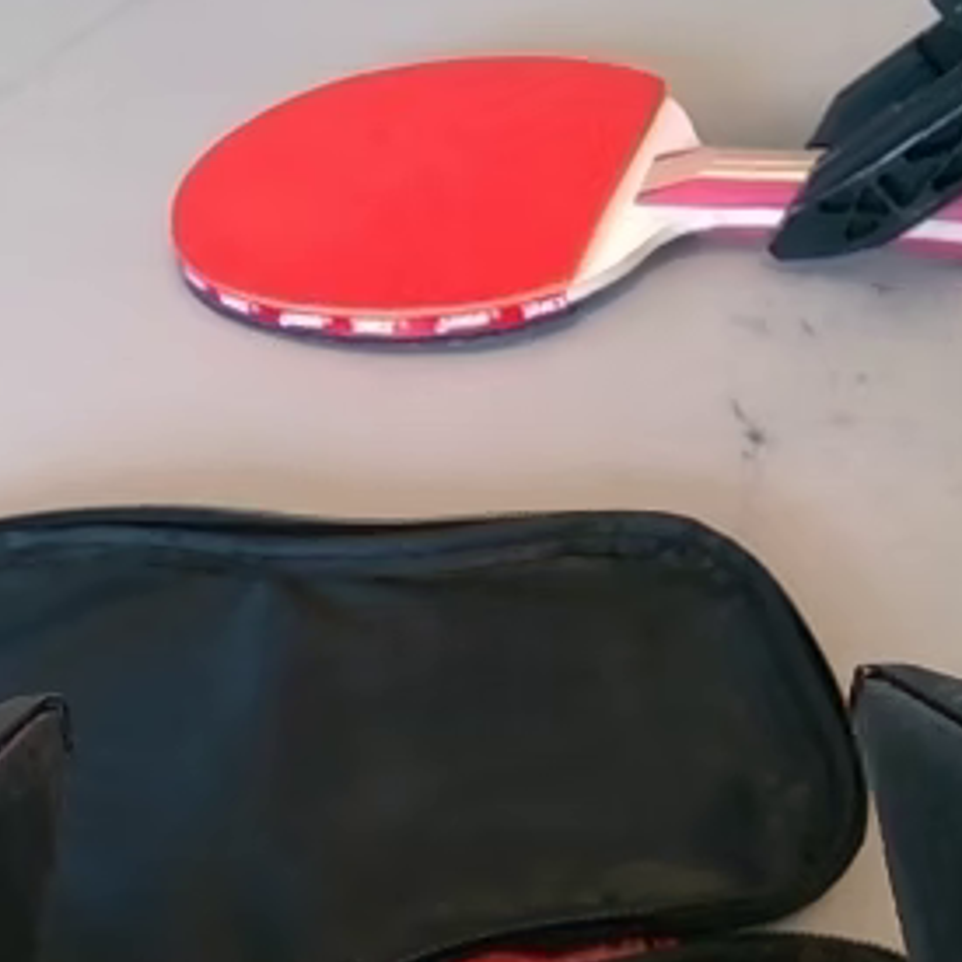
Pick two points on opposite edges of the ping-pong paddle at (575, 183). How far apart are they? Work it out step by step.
True size ≈ 19.3 cm
Endpoints: (172, 234), (808, 155)
Size in the image = √((808 − 172)² + (234 − 155)²) = 641 px
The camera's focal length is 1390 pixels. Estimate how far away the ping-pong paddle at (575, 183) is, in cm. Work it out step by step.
Distance from the camera = focal length × true size ÷ size in the image = 1390 × 19.3 ÷ 641 = 41.9 cm
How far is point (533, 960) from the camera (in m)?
0.25
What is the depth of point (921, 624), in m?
0.30
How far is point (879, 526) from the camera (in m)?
0.33
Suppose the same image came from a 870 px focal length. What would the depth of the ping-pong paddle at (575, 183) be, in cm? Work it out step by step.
Distance from the camera = focal length × true size ÷ size in the image = 870 × 19.3 ÷ 641 = 26.2 cm
